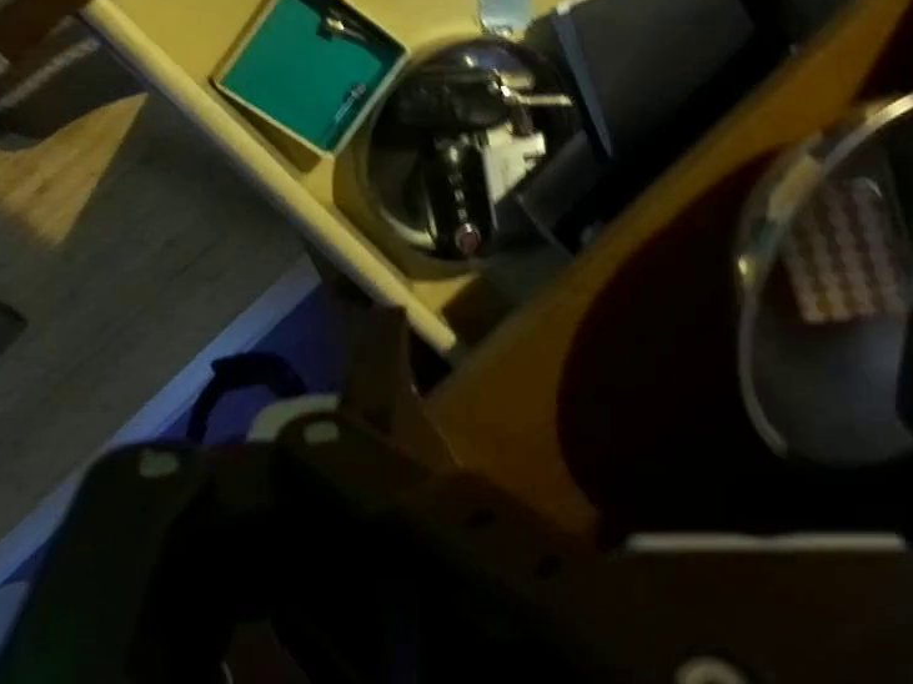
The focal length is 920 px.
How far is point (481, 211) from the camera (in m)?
0.508
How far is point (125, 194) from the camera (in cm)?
147.2
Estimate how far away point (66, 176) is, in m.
1.430
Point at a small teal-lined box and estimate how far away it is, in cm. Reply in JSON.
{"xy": [306, 70], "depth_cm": 45.9}
